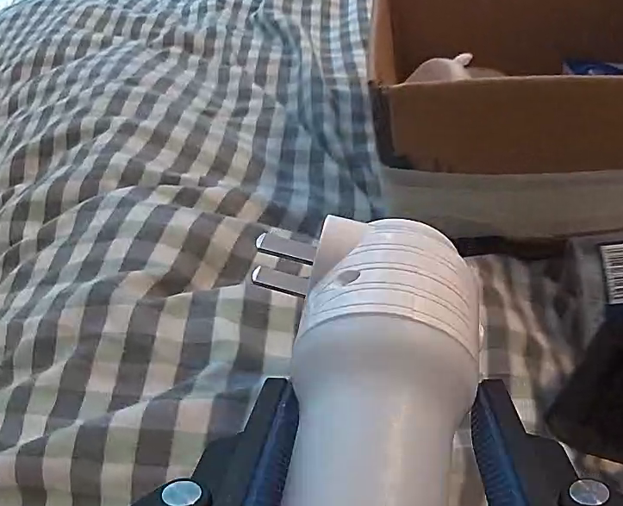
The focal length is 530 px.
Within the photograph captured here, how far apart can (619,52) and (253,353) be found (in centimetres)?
36.0

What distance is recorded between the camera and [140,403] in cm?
14.2

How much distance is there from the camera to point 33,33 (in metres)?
0.41

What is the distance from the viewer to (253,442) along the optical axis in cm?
9.1

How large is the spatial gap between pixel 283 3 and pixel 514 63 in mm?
236

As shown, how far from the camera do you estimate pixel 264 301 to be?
7.43 inches

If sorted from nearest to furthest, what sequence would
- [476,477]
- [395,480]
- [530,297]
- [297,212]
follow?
[395,480] → [476,477] → [530,297] → [297,212]

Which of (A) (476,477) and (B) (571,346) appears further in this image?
(B) (571,346)

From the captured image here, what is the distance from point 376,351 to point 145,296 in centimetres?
10.5

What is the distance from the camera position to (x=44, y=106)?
32.2 cm

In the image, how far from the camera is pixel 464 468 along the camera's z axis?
14.4 centimetres

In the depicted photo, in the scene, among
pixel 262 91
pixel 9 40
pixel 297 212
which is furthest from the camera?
pixel 9 40

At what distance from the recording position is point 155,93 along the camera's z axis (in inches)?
12.22

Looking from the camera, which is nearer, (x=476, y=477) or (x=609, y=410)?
(x=476, y=477)

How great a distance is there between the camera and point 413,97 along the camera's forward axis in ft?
0.65

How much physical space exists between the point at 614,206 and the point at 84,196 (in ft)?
0.83

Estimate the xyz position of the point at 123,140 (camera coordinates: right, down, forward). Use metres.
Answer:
(-0.100, -0.059, 0.265)

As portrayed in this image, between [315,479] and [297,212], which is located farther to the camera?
[297,212]

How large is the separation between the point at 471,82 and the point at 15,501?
0.21 metres

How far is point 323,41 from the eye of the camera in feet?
1.40

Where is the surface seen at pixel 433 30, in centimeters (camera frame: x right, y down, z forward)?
(8.4, -16.0, 35.0)

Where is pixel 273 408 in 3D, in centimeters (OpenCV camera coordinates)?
(-0.8, 3.0, 10.2)

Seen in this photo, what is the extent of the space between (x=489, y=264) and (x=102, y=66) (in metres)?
0.29
